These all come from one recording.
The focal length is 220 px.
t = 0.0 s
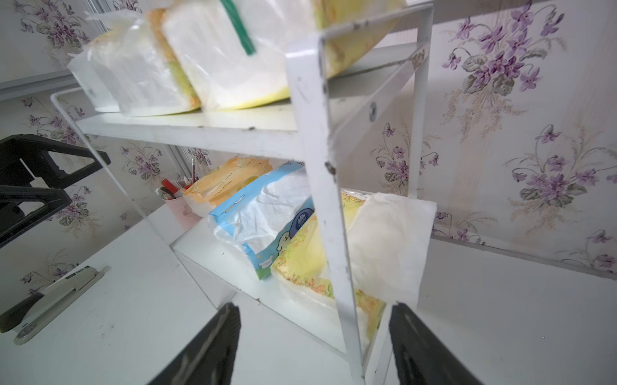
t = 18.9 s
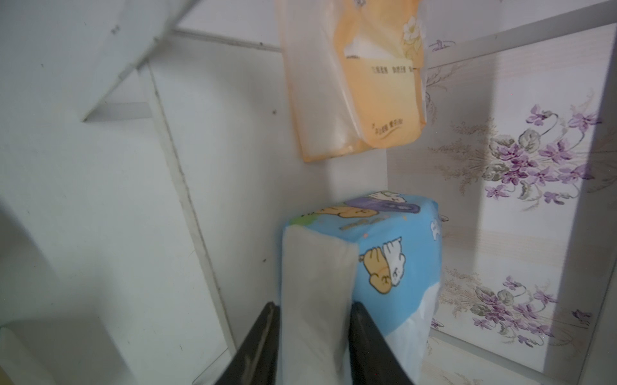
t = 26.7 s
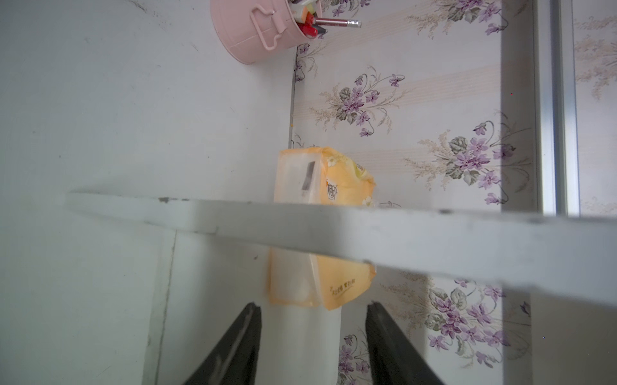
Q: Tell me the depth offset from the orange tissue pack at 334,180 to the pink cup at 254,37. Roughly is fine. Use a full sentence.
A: Relative to the orange tissue pack at 334,180, the pink cup at 254,37 is further back by 125mm.
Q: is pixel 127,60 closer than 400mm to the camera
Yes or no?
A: yes
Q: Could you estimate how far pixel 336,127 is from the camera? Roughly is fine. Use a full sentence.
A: Pixel 336,127 is at a depth of 443mm.
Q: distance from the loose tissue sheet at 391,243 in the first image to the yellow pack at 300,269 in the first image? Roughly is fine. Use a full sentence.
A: The distance of the loose tissue sheet at 391,243 in the first image from the yellow pack at 300,269 in the first image is about 85mm.
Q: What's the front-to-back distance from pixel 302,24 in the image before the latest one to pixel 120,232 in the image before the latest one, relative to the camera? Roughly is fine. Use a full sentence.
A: Depth-wise, pixel 120,232 in the image before the latest one exceeds pixel 302,24 in the image before the latest one by 90mm.
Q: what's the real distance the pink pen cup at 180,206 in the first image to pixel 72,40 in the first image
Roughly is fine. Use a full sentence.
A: distance from the pink pen cup at 180,206 in the first image to pixel 72,40 in the first image is roughly 484mm
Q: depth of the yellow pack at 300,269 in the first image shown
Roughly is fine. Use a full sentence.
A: The range from the camera to the yellow pack at 300,269 in the first image shown is 196mm.
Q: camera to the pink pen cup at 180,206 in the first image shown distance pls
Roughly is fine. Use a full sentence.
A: The pink pen cup at 180,206 in the first image shown appears at a camera distance of 539mm.
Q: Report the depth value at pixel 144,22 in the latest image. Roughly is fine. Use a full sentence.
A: The camera sees pixel 144,22 in the latest image at a depth of 220mm.
